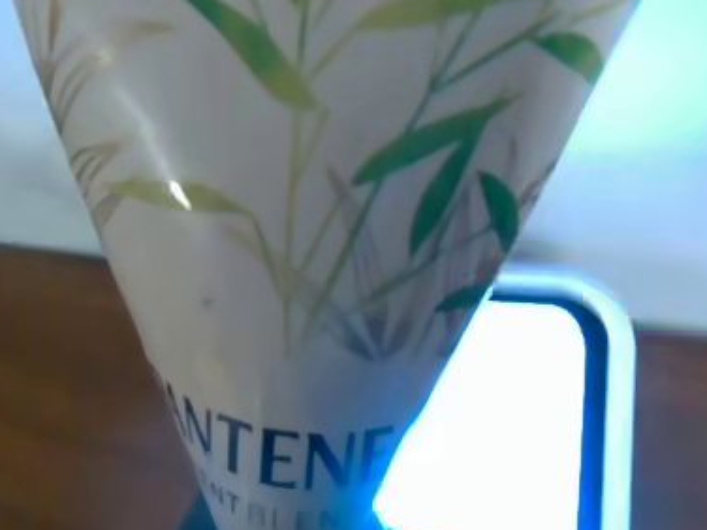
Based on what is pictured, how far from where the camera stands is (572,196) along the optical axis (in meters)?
0.229

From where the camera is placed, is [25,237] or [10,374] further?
[25,237]

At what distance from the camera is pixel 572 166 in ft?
0.706

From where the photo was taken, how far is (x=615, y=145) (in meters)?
0.203

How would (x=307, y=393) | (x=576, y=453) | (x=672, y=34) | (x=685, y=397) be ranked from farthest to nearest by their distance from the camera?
(x=685, y=397)
(x=576, y=453)
(x=672, y=34)
(x=307, y=393)

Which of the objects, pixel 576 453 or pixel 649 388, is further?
pixel 649 388

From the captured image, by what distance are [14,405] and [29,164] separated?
141mm

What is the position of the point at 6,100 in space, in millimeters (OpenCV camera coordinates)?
(-157, -75, 259)

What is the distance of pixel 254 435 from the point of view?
0.065 m

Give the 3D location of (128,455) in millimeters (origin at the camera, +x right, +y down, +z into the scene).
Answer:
(-116, 99, 301)

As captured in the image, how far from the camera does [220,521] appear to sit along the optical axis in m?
0.069

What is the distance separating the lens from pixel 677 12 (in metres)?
0.159

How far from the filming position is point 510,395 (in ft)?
0.648

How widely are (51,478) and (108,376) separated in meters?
0.060

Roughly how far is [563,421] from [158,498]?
195 millimetres

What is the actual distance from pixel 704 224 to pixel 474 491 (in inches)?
4.85

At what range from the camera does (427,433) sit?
0.201 m

